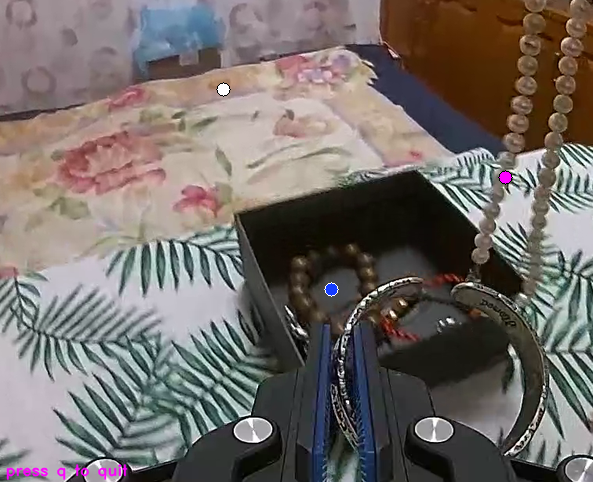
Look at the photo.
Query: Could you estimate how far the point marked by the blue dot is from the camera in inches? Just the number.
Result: 12.4
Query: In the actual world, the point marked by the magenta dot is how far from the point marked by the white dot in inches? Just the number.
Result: 48.0
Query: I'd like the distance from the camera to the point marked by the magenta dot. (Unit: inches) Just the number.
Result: 7.0
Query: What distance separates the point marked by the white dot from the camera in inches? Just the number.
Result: 50.9
